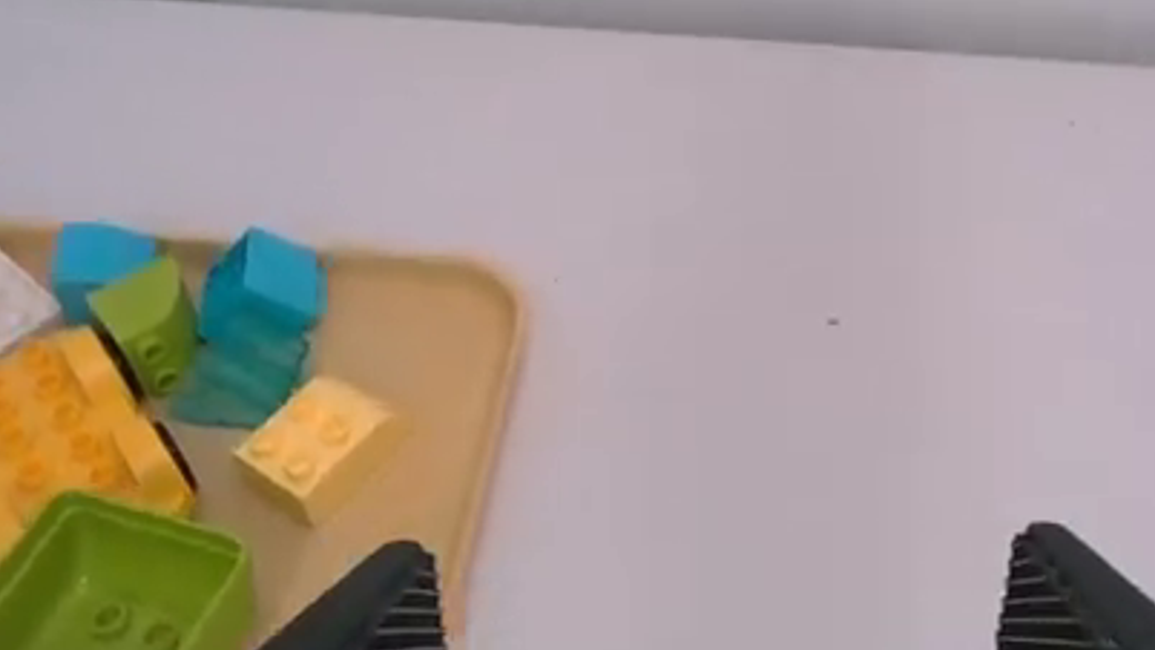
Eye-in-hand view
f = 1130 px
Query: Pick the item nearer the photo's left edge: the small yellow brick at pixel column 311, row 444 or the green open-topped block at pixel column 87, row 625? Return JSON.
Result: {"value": "the green open-topped block"}
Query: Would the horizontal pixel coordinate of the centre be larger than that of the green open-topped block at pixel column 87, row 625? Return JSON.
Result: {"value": "yes"}
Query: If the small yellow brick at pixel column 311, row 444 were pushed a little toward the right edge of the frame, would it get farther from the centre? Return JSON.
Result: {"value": "no"}
